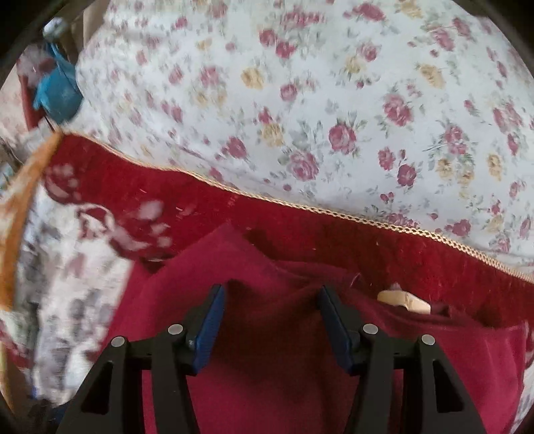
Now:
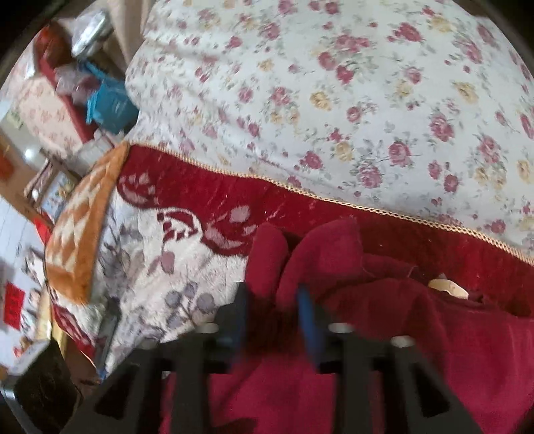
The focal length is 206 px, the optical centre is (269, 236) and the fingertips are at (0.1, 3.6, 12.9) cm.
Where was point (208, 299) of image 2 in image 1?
[107, 310]
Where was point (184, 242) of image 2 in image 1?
[95, 242]
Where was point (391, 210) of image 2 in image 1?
[329, 208]
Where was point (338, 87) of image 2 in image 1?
[276, 63]
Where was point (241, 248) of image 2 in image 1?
[147, 250]
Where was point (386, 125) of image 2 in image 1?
[328, 104]
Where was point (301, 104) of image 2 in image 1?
[230, 83]
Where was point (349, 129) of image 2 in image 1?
[281, 108]
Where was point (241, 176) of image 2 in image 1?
[160, 168]
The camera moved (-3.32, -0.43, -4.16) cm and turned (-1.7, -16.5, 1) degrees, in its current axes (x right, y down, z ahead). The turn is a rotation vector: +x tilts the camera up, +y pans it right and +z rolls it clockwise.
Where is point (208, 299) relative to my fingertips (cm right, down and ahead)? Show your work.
Same point in image 1: (107, 310)
Lens distortion: too large to triangulate
Depth ≈ 21.8 cm
Right of the camera ≈ -6.9 cm
Down from the camera ≈ 7.1 cm
From the fingertips = (right, down, depth) − fingertips = (-6.9, 7.1, 21.8) − (0.1, 3.6, 12.9) = (-7.0, 3.5, 8.9) cm
Between the fingers? no
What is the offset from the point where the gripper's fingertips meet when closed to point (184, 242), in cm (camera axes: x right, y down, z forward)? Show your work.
Same point in image 1: (95, 242)
Lens distortion: too large to triangulate
Depth ≈ 30.4 cm
Right of the camera ≈ -13.3 cm
Down from the camera ≈ 0.9 cm
From the fingertips = (right, down, depth) − fingertips = (-13.3, 0.9, 30.4) − (0.1, 3.6, 12.9) = (-13.4, -2.7, 17.5) cm
Between the fingers? no
